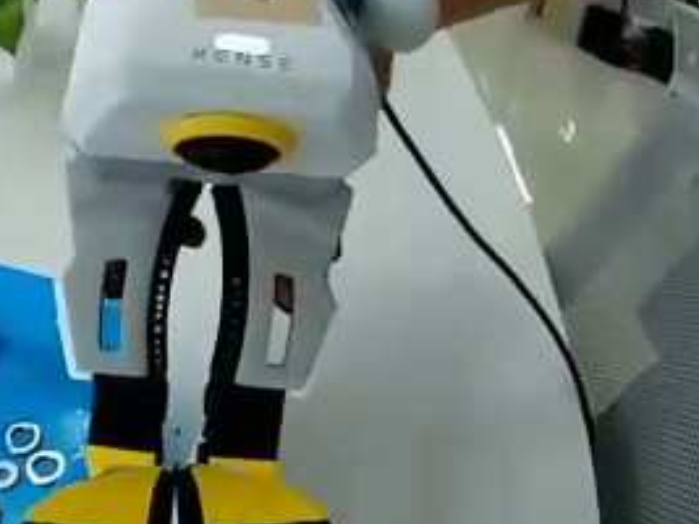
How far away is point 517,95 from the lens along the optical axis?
3510 mm

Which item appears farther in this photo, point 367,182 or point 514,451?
point 367,182

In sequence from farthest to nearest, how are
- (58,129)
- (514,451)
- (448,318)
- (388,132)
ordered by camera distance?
1. (388,132)
2. (58,129)
3. (448,318)
4. (514,451)

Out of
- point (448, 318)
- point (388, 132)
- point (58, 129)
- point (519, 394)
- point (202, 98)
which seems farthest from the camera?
point (388, 132)

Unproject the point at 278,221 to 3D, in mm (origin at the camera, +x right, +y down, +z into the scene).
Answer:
(-21, -12, 161)

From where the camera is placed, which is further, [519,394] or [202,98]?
[519,394]

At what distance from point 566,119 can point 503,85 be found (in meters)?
0.540

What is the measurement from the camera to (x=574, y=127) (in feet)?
10.594

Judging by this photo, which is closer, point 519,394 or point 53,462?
point 53,462

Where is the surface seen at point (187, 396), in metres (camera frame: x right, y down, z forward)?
(-0.078, 0.069, 0.264)

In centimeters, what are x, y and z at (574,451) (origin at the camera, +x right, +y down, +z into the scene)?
(13.2, 10.3, 28.0)

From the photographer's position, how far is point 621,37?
14.726ft

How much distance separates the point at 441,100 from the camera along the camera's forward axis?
0.671m

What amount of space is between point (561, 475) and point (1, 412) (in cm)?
28.8

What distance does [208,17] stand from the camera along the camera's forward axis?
0.092 m

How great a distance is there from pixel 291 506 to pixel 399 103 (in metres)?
0.602

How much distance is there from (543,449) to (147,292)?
0.230m

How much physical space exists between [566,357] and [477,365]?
0.218 feet

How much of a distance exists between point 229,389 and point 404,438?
143mm

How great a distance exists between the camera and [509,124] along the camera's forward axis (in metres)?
3.044

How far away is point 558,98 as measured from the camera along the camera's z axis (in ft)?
11.954

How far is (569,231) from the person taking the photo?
42.7 cm

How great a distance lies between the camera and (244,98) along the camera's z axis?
98mm
